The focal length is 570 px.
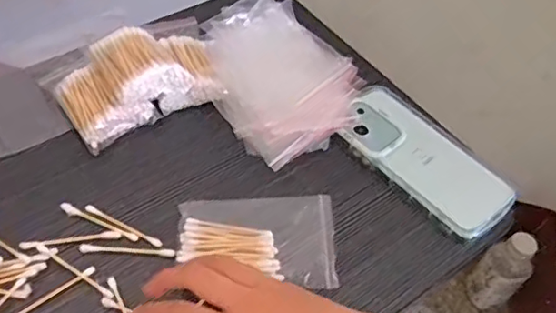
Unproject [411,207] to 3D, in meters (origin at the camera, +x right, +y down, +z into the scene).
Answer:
(0.111, 0.043, 0.472)

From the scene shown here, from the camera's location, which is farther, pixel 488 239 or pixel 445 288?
pixel 445 288

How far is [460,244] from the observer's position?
18.23 inches

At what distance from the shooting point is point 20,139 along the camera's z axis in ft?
1.604

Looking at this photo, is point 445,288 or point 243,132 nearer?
point 243,132

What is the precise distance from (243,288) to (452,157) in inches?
9.74

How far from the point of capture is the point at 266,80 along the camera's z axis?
514mm

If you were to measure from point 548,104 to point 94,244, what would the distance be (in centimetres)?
82.9

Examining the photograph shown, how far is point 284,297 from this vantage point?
35.3 centimetres

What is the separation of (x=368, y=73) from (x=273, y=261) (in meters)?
0.242

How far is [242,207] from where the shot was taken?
1.516 feet

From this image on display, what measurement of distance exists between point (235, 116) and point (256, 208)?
8.9 cm

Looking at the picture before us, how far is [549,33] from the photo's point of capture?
872 millimetres

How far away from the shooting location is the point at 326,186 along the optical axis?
1.636ft

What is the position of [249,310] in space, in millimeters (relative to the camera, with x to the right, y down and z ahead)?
(-17, 94, 346)

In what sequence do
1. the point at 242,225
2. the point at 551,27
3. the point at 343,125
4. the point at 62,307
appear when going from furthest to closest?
the point at 551,27
the point at 343,125
the point at 242,225
the point at 62,307

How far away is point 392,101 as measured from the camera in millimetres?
530

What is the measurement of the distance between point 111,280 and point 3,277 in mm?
76

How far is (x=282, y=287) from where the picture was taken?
0.360 m

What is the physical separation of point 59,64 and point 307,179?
25.5 centimetres

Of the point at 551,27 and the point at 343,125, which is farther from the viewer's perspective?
the point at 551,27

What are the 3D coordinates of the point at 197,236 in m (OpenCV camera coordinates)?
(-0.062, 0.061, 0.436)

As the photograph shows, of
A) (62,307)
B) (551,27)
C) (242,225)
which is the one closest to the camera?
(62,307)
